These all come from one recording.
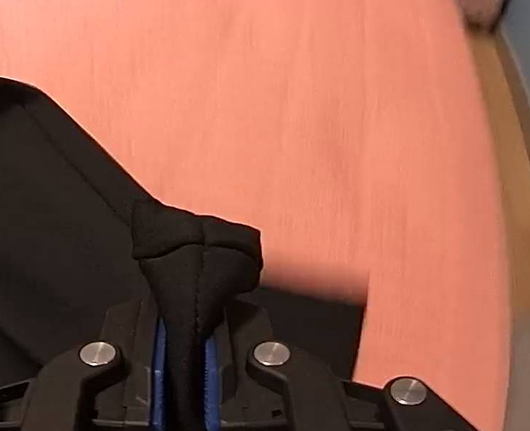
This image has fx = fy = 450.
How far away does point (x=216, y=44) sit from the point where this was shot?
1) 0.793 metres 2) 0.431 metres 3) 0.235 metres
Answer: 2
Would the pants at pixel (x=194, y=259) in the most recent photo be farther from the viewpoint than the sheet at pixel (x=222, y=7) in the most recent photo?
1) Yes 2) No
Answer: 2
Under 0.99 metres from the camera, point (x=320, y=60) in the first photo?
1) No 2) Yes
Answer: 2
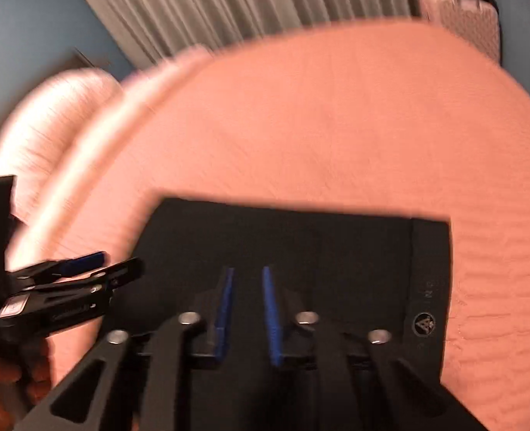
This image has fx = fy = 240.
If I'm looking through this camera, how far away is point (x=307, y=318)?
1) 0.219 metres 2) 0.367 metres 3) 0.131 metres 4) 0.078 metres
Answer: 4
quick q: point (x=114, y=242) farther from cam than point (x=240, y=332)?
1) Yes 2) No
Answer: 1
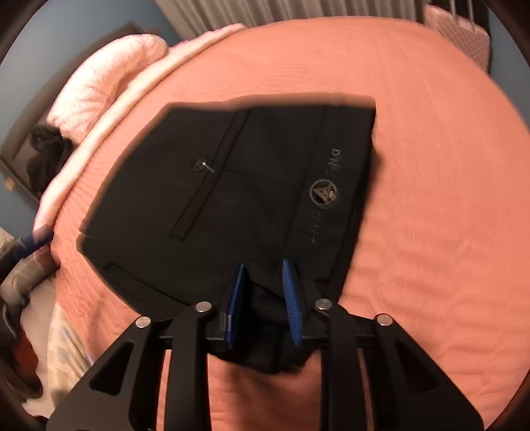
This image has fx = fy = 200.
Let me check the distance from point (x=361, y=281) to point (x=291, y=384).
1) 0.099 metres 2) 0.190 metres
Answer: 1
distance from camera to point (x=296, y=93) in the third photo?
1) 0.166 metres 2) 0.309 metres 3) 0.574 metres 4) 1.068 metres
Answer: 2
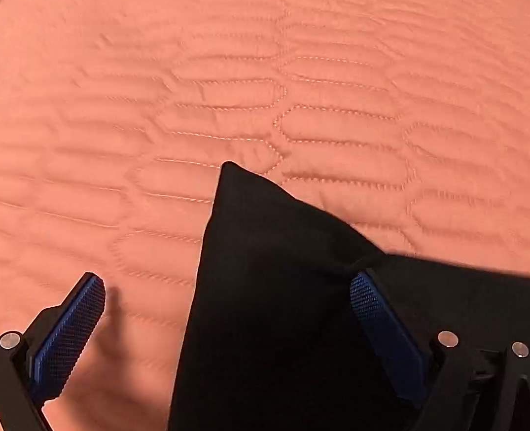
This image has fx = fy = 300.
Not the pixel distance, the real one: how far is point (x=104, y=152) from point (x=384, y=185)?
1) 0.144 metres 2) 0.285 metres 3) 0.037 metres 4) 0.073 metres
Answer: 1
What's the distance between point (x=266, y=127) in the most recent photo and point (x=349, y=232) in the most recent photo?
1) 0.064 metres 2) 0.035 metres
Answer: 1
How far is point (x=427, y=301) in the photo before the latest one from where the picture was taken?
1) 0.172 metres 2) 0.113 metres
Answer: 2
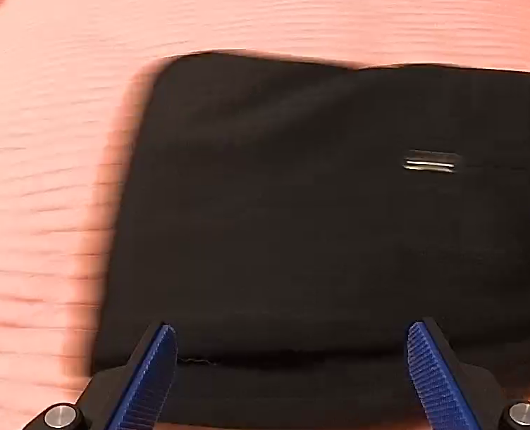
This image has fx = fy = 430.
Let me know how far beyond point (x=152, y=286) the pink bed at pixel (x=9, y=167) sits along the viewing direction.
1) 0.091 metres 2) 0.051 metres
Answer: 1
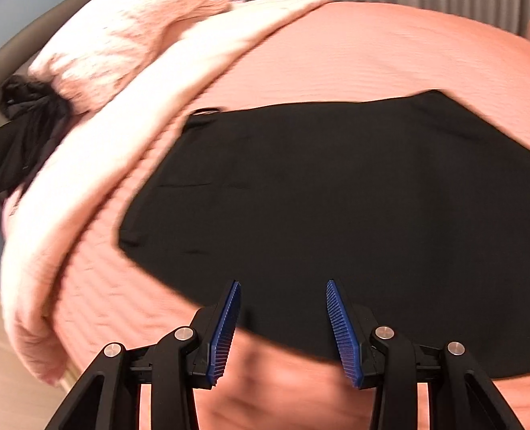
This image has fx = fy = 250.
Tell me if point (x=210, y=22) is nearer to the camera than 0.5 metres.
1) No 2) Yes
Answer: 1
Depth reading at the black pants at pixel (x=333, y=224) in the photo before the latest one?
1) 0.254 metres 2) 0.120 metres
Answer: 1
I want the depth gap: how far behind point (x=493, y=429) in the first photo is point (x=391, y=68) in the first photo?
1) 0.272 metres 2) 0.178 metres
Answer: 2
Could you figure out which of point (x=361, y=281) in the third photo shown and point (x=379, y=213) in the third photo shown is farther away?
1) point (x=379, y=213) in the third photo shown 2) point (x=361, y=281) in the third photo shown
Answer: 1
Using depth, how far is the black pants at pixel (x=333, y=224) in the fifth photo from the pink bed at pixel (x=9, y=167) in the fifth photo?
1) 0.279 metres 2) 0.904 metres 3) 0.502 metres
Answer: 1
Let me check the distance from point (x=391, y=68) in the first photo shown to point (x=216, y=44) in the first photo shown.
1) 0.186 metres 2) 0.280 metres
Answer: 1
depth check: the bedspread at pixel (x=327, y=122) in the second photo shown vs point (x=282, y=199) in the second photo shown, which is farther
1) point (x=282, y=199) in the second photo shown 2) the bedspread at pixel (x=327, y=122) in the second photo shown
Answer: 2
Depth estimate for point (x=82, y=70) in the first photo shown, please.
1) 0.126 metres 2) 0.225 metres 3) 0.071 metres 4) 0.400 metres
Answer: 4
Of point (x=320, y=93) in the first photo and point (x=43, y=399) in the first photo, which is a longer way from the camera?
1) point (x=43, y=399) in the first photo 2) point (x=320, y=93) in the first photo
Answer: 2
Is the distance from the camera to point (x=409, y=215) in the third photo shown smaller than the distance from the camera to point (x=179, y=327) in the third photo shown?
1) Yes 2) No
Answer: 2
